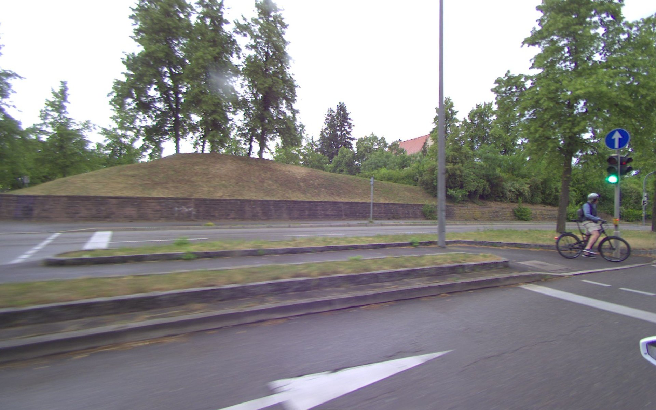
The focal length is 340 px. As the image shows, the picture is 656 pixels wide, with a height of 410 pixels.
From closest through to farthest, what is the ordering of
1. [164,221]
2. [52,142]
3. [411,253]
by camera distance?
[411,253], [164,221], [52,142]

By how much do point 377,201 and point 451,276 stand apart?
18882 mm

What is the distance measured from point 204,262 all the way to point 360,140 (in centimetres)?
4510

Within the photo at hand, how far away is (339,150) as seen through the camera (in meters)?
64.4

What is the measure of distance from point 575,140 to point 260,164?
20802 millimetres

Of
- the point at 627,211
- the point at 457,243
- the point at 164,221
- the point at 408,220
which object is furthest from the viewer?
the point at 627,211

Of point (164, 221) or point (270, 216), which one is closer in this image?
point (164, 221)

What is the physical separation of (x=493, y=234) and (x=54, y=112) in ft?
135

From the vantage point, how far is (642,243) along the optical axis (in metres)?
11.3

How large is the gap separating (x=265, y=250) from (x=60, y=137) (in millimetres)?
36072

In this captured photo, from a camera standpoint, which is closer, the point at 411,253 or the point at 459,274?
the point at 459,274

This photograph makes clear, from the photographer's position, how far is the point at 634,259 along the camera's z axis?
33.0 ft

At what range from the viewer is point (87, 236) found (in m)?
11.7

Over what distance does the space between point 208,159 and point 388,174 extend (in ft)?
60.5

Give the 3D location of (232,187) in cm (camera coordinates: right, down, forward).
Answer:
(-636, -127, 2185)

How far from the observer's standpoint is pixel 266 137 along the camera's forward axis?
31.7 meters

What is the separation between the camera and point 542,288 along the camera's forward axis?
6484mm

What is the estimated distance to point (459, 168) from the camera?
30258 millimetres

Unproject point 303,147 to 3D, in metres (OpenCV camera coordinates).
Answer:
(-3.03, -6.47, 37.89)

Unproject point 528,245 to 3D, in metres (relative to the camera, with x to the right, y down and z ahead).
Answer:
(6.48, 1.18, 10.99)

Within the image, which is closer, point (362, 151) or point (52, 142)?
point (52, 142)

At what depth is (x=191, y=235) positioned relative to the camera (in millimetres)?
13034

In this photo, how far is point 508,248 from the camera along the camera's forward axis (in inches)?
423
